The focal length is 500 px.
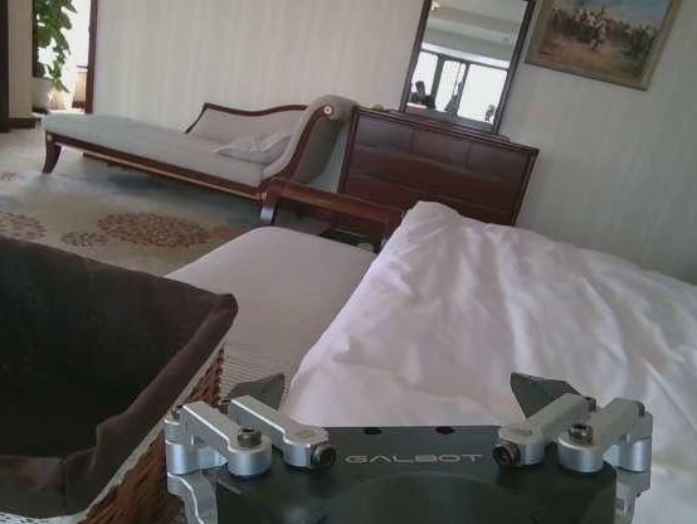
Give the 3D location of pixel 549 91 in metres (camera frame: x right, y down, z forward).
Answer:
(1.331, -1.131, 3.238)

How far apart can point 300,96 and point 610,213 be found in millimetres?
2329

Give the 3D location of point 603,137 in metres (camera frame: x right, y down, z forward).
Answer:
(1.705, -0.830, 3.244)

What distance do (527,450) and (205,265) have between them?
3.982 feet

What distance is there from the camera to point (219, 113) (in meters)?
3.60

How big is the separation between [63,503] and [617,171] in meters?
3.66

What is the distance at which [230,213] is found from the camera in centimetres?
332.9

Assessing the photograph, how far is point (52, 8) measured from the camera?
4.57 metres

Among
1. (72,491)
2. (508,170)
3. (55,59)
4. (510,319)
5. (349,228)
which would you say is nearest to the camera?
(72,491)

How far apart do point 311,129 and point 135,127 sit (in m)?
1.38

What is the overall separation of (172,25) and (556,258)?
3357mm

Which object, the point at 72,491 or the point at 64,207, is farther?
the point at 64,207

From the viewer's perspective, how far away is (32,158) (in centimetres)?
356.3

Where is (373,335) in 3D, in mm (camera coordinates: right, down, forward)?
(31, 92, 621)

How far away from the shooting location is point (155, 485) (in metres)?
0.46

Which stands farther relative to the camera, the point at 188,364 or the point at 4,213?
the point at 4,213

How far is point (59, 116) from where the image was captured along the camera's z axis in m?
3.24

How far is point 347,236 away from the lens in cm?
328.7

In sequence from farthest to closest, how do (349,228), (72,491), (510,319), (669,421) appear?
1. (349,228)
2. (510,319)
3. (669,421)
4. (72,491)

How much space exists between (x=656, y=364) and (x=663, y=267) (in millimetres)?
3127

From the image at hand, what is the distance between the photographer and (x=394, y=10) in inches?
129.78

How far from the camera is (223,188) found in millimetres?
3099
